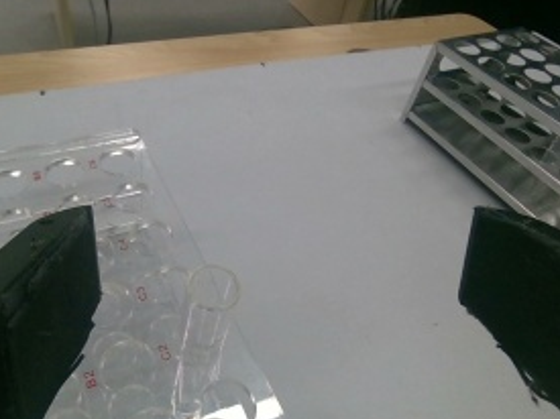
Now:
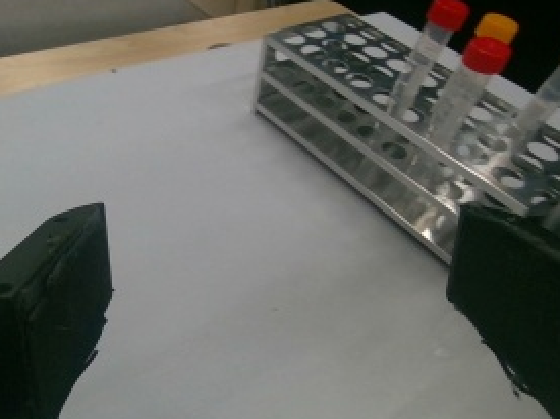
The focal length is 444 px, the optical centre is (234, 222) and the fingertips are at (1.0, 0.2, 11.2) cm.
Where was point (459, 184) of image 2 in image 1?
out of view
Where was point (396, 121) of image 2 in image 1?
out of view
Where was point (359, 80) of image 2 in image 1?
[543, 98]
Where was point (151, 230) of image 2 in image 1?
[310, 224]
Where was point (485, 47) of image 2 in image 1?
out of view
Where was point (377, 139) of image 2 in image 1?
[555, 163]
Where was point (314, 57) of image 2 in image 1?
[489, 70]
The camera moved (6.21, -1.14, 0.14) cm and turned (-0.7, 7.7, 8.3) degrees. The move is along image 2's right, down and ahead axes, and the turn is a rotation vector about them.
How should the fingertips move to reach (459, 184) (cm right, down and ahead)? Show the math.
Same point in image 1: out of view, so can't triangulate
Depth ≈ 27.8 cm
Right of the camera = (x - centre x) · depth / focal length = (459 - 234) · 27.8 / 444 = 14.1 cm
Down from the camera = (y - centre y) · depth / focal length = (184 - 222) · 27.8 / 444 = -2.4 cm
Offset = (right, down, depth) - fingertips = (14.1, -2.4, 27.8) - (1.0, 0.2, 11.2) = (13.1, -2.6, 16.6) cm
Between the fingers? no
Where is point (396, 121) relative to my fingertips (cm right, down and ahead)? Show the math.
Same point in image 1: out of view, so can't triangulate
Depth ≈ 28.4 cm
Right of the camera = (x - centre x) · depth / focal length = (396 - 234) · 28.4 / 444 = 10.4 cm
Down from the camera = (y - centre y) · depth / focal length = (121 - 222) · 28.4 / 444 = -6.5 cm
Offset = (right, down, depth) - fingertips = (10.4, -6.5, 28.4) - (1.0, 0.2, 11.2) = (9.4, -6.7, 17.2) cm
Between the fingers? no
